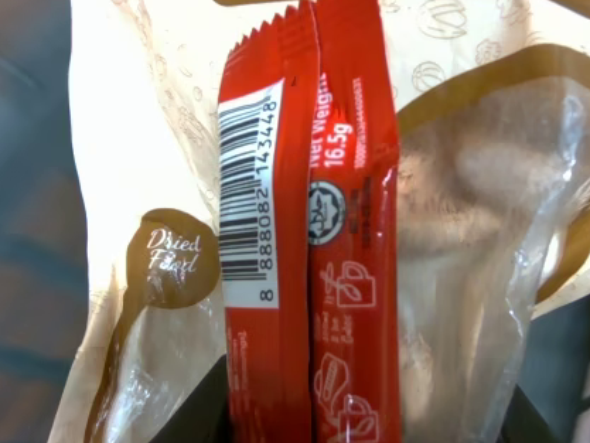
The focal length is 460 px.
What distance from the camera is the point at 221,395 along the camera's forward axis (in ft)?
0.248

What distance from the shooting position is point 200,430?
6.4cm

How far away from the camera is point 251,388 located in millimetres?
69

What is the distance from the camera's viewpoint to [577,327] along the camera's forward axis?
31.0 centimetres

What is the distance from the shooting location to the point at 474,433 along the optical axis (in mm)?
60
